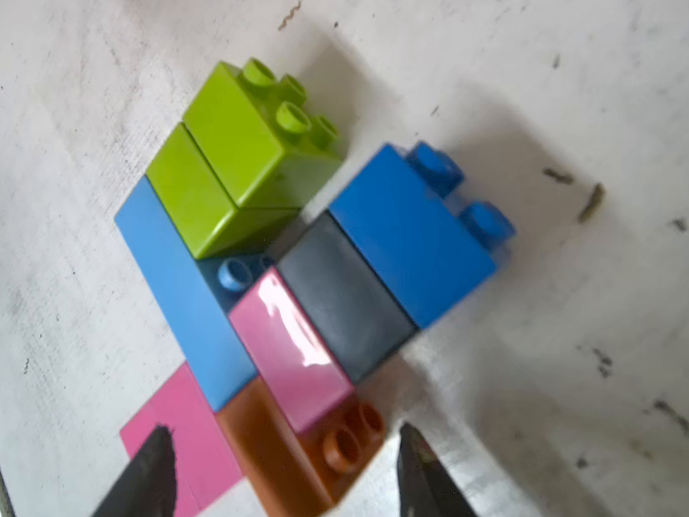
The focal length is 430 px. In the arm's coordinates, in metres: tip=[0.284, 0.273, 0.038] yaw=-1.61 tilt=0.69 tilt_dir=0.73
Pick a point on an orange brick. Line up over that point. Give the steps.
Orange brick: pixel (292, 474)
Where the gripper would land: (292, 451)
Offset right in the picture ≈ 0.000 m
Offset up in the picture ≈ -0.004 m
Picture right, in the arm's axes = (cos(yaw), sin(yaw)) = (cos(-1.61), sin(-1.61)) = (-0.039, -0.999)
Picture up, in the arm's axes = (-sin(yaw), cos(yaw)) = (0.999, -0.039)
Move = offset right × picture right + offset up × picture up = 0.000 × (-0.039, -0.999) + (-0.004) × (0.999, -0.039) = (-0.004, 0.000) m
Goal = tip + move = (0.284, 0.273) + (-0.004, 0.000) = (0.280, 0.273) m
Distance to move = √((-0.004)² + 0.000²) = 0.004 m
Lined up already (within 0.02 m)? 0.004 < 0.02, so yes
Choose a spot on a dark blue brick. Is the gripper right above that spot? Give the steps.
Dark blue brick: pixel (404, 235)
Where the gripper would land: (292, 451)
Offset right in the picture ≈ 0.024 m
Offset up in the picture ≈ 0.047 m
Picture right, in the arm's axes = (cos(yaw), sin(yaw)) = (cos(-1.61), sin(-1.61)) = (-0.039, -0.999)
Picture up, in the arm's axes = (-sin(yaw), cos(yaw)) = (0.999, -0.039)
Move = offset right × picture right + offset up × picture up = 0.024 × (-0.039, -0.999) + 0.047 × (0.999, -0.039) = (0.046, -0.026) m
Goal = tip + move = (0.284, 0.273) + (0.046, -0.026) = (0.330, 0.247) m
Distance to move = √(0.046² + (-0.026)²) = 0.053 m
Lined up (within 0.02 m)? 0.053 ≥ 0.02, so no
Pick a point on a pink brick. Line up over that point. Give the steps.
Pink brick: pixel (286, 349)
Where the gripper would land: (292, 451)
Offset right in the picture ≈ -0.002 m
Offset up in the picture ≈ 0.021 m
Picture right, in the arm's axes = (cos(yaw), sin(yaw)) = (cos(-1.61), sin(-1.61)) = (-0.039, -0.999)
Picture up, in the arm's axes = (-sin(yaw), cos(yaw)) = (0.999, -0.039)
Move = offset right × picture right + offset up × picture up = -0.002 × (-0.039, -0.999) + 0.021 × (0.999, -0.039) = (0.021, 0.001) m
Goal = tip + move = (0.284, 0.273) + (0.021, 0.001) = (0.305, 0.274) m
Distance to move = √(0.021² + 0.001²) = 0.021 m
Lined up already (within 0.02 m)? 0.021 ≥ 0.02, so no
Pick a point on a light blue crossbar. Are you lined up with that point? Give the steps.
Light blue crossbar: pixel (187, 295)
Where the gripper would land: (292, 451)
Offset right in the picture ≈ -0.034 m
Offset up in the picture ≈ 0.030 m
Picture right, in the arm's axes = (cos(yaw), sin(yaw)) = (cos(-1.61), sin(-1.61)) = (-0.039, -0.999)
Picture up, in the arm's axes = (-sin(yaw), cos(yaw)) = (0.999, -0.039)
Move = offset right × picture right + offset up × picture up = -0.034 × (-0.039, -0.999) + 0.030 × (0.999, -0.039) = (0.031, 0.033) m
Goal = tip + move = (0.284, 0.273) + (0.031, 0.033) = (0.315, 0.306) m
Distance to move = √(0.031² + 0.033²) = 0.045 m
Lined up (within 0.02 m)? 0.045 ≥ 0.02, so no
